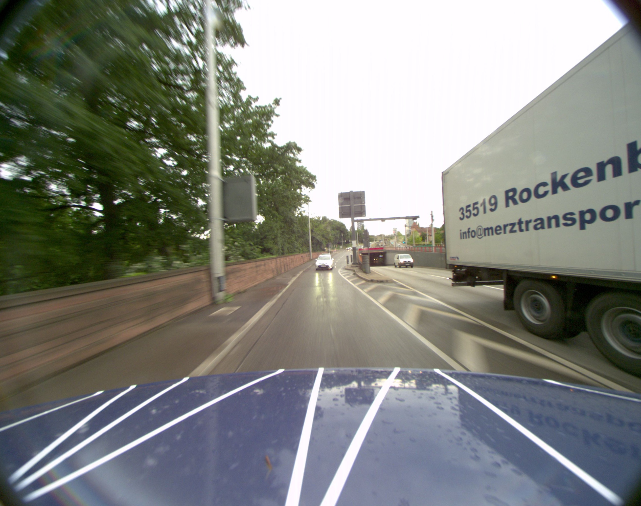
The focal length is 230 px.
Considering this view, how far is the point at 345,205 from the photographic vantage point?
25858 mm

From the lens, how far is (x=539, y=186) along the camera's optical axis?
363cm

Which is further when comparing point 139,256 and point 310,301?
point 139,256

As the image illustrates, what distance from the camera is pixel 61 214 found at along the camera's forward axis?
66.7 ft

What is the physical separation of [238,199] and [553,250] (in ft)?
24.8

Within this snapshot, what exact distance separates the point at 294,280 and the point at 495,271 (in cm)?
1109

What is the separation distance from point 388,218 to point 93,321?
2434cm

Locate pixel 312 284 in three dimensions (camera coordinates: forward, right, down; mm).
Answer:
(13053, -541, 1673)

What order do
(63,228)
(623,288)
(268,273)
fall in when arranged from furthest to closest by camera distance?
1. (63,228)
2. (268,273)
3. (623,288)

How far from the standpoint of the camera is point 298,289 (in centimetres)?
1122

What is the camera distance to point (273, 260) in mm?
16158

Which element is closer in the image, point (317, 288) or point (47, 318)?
point (47, 318)

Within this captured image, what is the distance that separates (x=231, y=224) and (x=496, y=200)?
23.2 ft

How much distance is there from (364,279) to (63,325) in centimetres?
1226

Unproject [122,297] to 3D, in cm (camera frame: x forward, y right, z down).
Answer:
(395, -350, 74)

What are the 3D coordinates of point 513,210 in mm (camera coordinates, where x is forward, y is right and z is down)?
(4238, 3599, -841)

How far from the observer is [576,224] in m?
3.07

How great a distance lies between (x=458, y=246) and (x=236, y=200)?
6815mm

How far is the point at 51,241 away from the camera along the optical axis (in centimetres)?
907

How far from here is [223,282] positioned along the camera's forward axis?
761cm

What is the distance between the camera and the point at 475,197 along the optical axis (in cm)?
534

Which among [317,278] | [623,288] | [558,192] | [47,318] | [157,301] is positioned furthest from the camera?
[317,278]

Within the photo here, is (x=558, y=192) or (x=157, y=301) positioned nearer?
(x=558, y=192)
